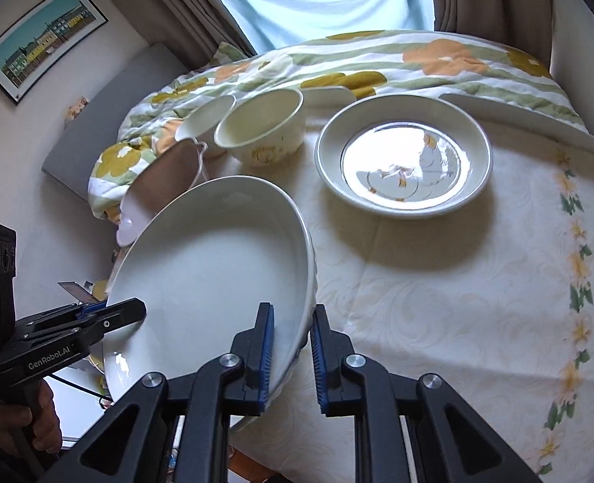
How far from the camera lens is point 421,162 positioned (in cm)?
21.7

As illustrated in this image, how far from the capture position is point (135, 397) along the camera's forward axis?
53mm

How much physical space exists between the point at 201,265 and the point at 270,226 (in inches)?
2.36

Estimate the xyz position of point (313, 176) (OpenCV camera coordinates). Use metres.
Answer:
(0.017, -0.067, 0.258)

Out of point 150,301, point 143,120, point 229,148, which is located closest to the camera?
point 150,301

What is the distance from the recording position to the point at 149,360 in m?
0.149

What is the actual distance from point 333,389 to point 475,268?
0.156 metres

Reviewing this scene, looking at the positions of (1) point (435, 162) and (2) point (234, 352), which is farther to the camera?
(1) point (435, 162)

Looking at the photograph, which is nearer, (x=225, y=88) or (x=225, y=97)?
(x=225, y=97)

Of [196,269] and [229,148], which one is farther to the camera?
[229,148]

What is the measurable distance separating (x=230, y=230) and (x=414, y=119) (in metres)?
0.231

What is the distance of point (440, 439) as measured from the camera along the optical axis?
4.1 cm

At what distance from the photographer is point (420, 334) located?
0.154 m

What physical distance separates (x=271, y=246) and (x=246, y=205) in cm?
3.6

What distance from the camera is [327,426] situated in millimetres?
143

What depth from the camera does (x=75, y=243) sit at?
38.29 inches

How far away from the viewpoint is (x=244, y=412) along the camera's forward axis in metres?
0.062

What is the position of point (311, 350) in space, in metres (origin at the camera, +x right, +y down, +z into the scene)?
(0.011, 0.082, 0.178)

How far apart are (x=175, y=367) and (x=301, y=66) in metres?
0.992

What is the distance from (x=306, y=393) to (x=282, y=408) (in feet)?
0.075

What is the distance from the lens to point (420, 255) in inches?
7.09

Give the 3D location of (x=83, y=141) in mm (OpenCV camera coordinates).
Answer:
(-1048, -504, 846)

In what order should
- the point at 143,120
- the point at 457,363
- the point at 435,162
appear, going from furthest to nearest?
the point at 143,120
the point at 435,162
the point at 457,363
